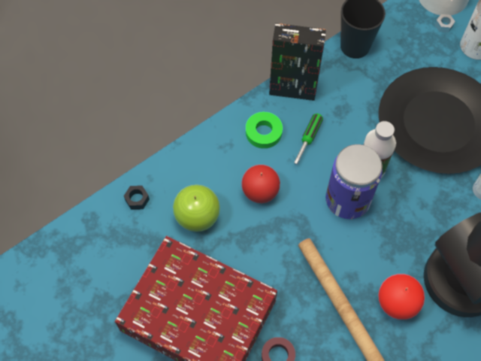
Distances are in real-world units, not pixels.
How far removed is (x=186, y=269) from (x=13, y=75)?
61.85 inches

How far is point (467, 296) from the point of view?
3.876 ft

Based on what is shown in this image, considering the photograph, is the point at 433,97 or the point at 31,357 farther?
the point at 433,97

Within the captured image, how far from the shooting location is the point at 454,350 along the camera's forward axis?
117.7 centimetres

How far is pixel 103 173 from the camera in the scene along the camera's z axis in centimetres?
231.8

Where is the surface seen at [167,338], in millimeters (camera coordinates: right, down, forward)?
(-115, 247, 1123)

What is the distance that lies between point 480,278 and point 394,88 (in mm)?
454

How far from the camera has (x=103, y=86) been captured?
8.094 ft

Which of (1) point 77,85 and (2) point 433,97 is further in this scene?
(1) point 77,85

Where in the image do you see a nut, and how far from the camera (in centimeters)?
[445, 19], 147.0 centimeters

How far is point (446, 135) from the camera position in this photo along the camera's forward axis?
1353 mm

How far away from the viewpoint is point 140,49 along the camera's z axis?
2.54 meters

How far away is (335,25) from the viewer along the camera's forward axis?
2583 millimetres

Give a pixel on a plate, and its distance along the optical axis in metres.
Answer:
(435,119), 1.369 metres

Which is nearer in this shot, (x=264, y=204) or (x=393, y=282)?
(x=393, y=282)

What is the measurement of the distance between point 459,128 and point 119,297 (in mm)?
702

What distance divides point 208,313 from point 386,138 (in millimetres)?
412

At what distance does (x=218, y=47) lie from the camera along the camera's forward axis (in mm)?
2540

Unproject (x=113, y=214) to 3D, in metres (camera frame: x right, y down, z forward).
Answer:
(-0.227, 0.061, 1.284)
